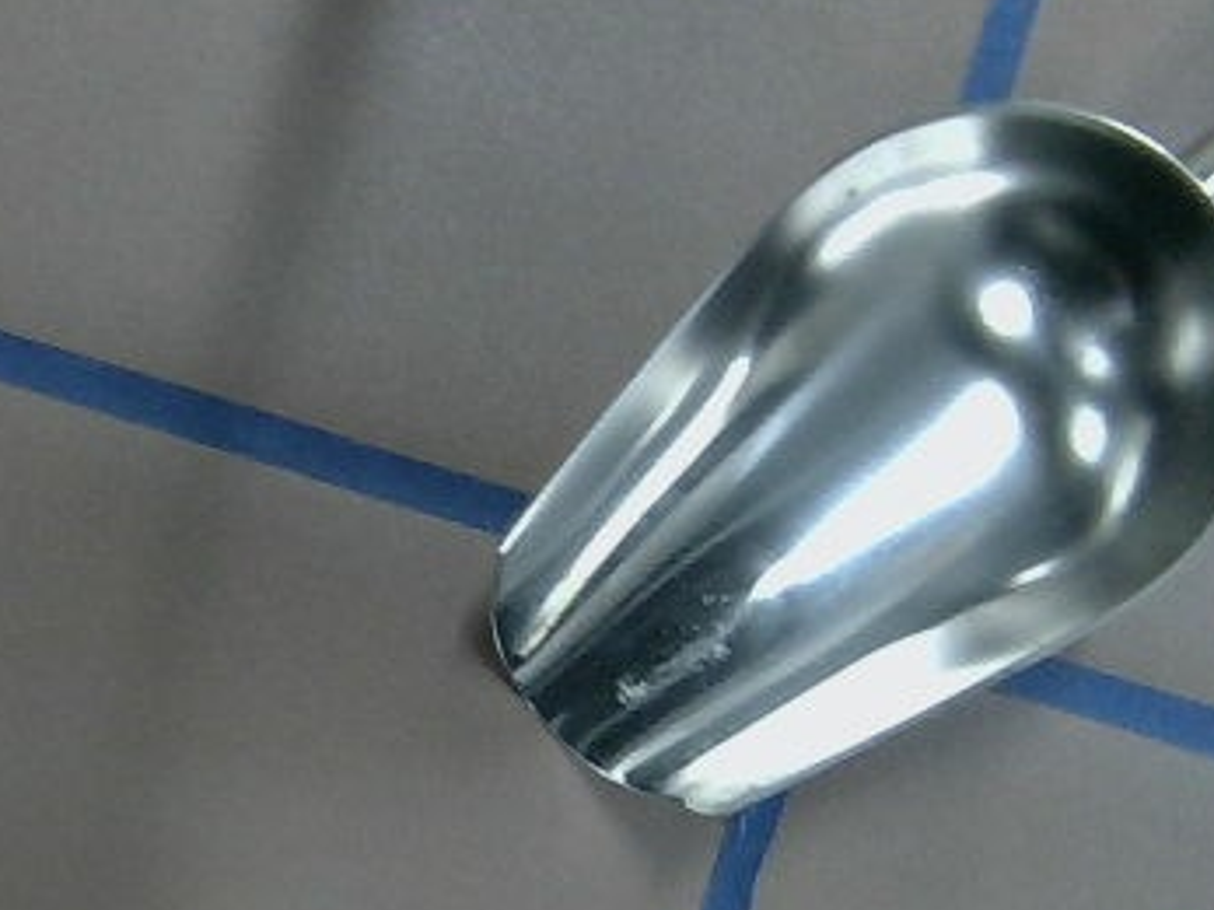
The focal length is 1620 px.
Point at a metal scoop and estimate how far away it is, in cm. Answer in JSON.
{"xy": [970, 390], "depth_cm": 31.2}
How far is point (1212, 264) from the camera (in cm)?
29.2
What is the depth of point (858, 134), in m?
0.332
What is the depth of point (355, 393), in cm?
32.9
